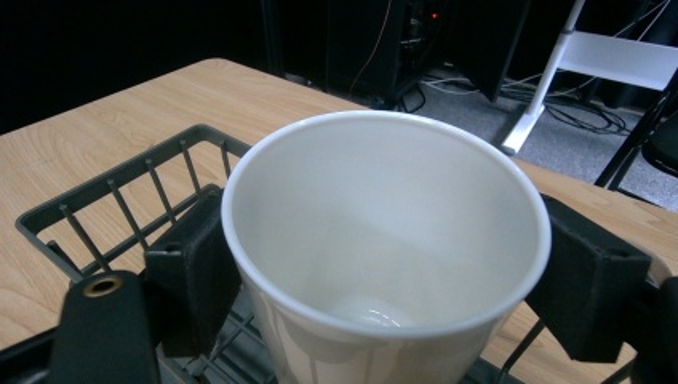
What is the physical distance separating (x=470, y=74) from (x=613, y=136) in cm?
64.0

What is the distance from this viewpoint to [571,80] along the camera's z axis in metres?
1.605

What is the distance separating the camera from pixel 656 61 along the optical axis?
1220 millimetres

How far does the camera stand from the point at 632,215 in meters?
0.290

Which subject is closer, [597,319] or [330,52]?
[597,319]

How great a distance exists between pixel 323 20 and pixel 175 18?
0.497 m

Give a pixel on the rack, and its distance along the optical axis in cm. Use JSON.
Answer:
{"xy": [120, 200], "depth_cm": 16.3}

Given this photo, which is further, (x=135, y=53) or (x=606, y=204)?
(x=135, y=53)

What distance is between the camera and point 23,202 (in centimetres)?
28.9

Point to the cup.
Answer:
[384, 240]

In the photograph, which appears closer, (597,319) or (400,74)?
(597,319)

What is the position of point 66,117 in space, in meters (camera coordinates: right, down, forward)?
(-0.309, -0.084, 0.392)

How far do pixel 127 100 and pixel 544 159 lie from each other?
137.8cm

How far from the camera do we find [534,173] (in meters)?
0.329

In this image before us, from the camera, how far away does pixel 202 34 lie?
1199 mm

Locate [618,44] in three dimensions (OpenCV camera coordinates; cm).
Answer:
(100.9, -53.3, 124.6)

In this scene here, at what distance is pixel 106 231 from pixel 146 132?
0.477ft

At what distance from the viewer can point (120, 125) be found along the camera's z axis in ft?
1.250

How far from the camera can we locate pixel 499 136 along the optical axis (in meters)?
1.451
